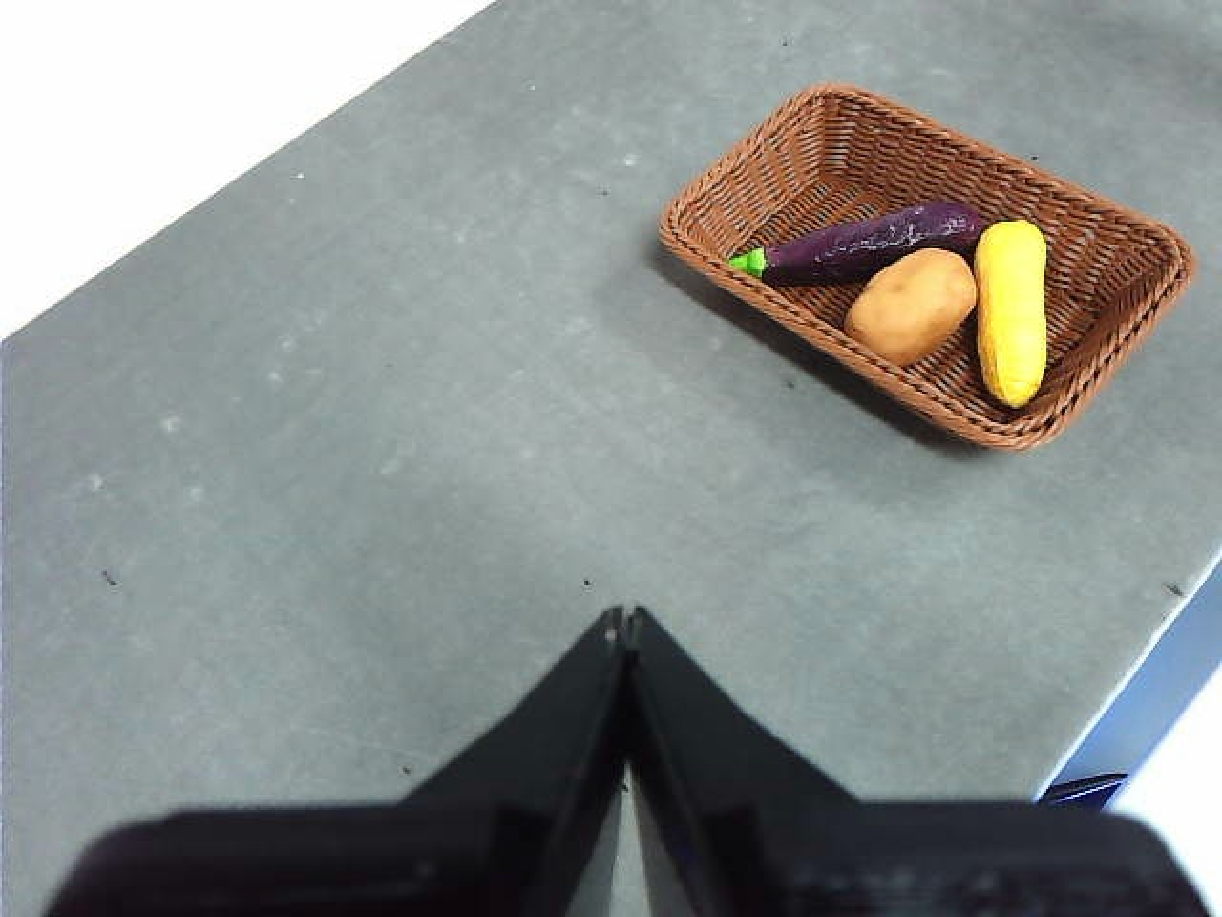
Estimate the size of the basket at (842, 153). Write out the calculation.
True size ≈ 28.8 cm
Opposite edges: (750, 134), (1117, 367)
Apparent size = sqrt((1117 - 750)^2 + (367 - 134)^2) = 435 px
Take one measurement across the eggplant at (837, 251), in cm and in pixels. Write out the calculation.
True size ≈ 15.4 cm
Opposite edges: (747, 271), (985, 221)
Apparent size = sqrt((985 - 747)^2 + (271 - 221)^2) = 243 px
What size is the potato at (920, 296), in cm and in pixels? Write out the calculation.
True size ≈ 7.8 cm
Opposite edges: (869, 348), (961, 256)
Apparent size = sqrt((961 - 869)^2 + (348 - 256)^2) = 130 px
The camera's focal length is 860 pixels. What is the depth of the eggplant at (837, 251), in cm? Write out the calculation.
Distance from the camera = focal length * true size / apparent size = 860 * 15.4 / 243 = 54.5 cm
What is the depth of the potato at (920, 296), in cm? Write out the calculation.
Distance from the camera = focal length * true size / apparent size = 860 * 7.8 / 130 = 51.6 cm
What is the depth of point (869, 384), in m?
0.570
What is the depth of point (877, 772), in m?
0.453
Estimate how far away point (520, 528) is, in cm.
55.9
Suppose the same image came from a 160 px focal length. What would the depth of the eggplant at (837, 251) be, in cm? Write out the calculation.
Distance from the camera = focal length * true size / apparent size = 160 * 15.4 / 243 = 10.1 cm
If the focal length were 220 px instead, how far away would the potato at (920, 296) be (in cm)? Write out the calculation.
Distance from the camera = focal length * true size / apparent size = 220 * 7.8 / 130 = 13.2 cm
